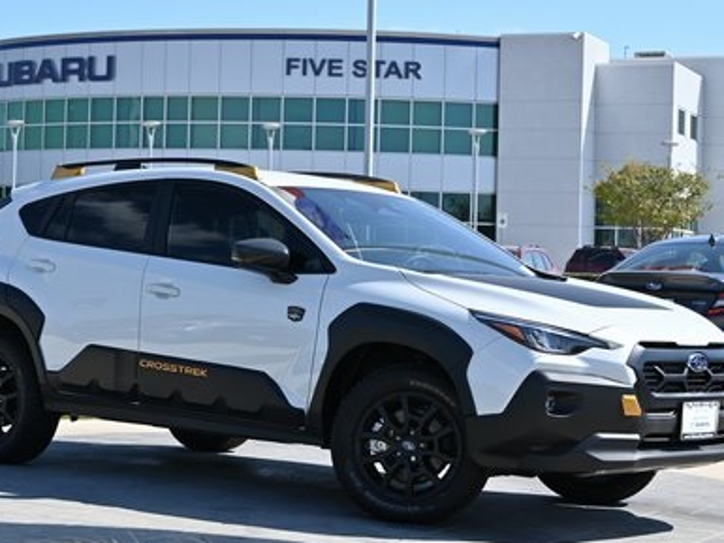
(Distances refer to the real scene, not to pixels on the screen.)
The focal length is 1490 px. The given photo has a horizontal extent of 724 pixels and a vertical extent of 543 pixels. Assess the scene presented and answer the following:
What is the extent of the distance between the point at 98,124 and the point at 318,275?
191ft

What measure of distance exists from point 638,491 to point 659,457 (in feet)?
4.55

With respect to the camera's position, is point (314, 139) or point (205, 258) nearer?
point (205, 258)

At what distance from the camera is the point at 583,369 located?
719 centimetres

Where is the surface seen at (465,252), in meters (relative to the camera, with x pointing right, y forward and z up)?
(0.59, 8.55, 0.11)

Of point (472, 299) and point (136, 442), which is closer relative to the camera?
point (472, 299)

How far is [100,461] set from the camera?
32.2 ft

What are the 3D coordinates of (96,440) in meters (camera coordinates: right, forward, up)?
(-1.97, 11.10, -1.25)

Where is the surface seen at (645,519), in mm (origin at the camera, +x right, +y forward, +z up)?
(1567, 8301, -1368)

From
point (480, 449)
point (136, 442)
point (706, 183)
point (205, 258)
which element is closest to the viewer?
point (480, 449)

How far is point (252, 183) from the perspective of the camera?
28.0ft

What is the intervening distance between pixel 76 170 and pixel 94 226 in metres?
0.73

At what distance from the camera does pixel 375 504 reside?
7.55 m

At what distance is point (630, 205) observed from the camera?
5914cm

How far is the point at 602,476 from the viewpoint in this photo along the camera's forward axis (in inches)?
338

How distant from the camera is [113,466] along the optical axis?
9549 millimetres

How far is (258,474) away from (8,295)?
1.91 m

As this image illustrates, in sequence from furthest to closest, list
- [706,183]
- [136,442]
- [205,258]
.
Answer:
[706,183] > [136,442] > [205,258]

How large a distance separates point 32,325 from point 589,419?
11.8ft

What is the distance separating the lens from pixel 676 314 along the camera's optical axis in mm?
7931

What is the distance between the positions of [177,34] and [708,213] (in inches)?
976

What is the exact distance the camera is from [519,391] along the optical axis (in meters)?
7.13

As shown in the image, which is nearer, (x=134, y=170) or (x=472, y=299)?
(x=472, y=299)
